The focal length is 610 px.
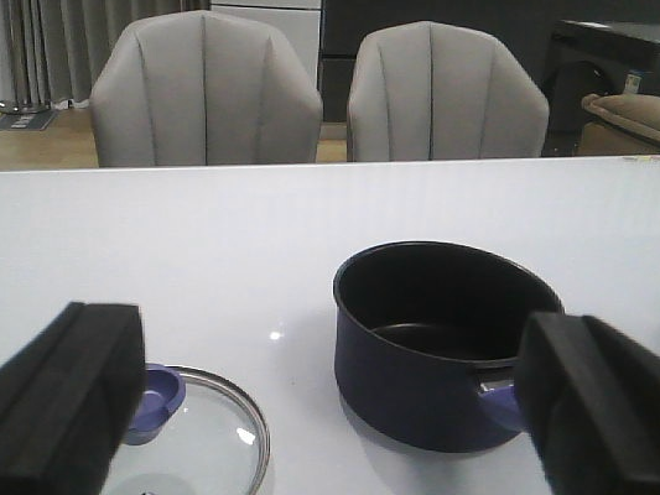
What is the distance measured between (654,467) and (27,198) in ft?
2.741

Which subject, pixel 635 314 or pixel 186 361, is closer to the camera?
pixel 186 361

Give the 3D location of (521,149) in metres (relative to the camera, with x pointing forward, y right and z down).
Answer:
(1.400, 0.444, -0.228)

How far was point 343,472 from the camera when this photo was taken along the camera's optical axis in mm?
422

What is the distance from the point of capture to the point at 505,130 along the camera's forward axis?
55.50 inches

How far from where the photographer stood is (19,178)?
0.843 metres

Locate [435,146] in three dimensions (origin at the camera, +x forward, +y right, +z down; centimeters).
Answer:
(146.0, 25.5, -24.5)

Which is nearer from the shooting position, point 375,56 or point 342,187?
point 342,187

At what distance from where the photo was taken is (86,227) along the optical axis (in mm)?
726

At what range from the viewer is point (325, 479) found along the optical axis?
41.6 centimetres

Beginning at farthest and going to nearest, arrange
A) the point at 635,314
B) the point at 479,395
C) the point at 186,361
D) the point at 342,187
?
the point at 342,187
the point at 635,314
the point at 186,361
the point at 479,395

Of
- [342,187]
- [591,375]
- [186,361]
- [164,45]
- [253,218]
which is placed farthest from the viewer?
[164,45]

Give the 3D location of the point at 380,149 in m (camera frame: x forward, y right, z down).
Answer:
(1.369, 0.116, -0.224)

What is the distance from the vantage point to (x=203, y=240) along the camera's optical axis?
711 millimetres

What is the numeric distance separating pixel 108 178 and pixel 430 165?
0.498 metres

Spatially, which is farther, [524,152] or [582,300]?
[524,152]

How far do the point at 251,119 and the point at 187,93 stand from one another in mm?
151

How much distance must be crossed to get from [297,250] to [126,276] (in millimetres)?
188

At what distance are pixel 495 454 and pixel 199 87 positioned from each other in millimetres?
1105

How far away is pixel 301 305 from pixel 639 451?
20.80 inches

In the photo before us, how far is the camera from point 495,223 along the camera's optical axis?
0.798 metres

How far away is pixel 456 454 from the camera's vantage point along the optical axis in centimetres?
43.9

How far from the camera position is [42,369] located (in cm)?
8.7
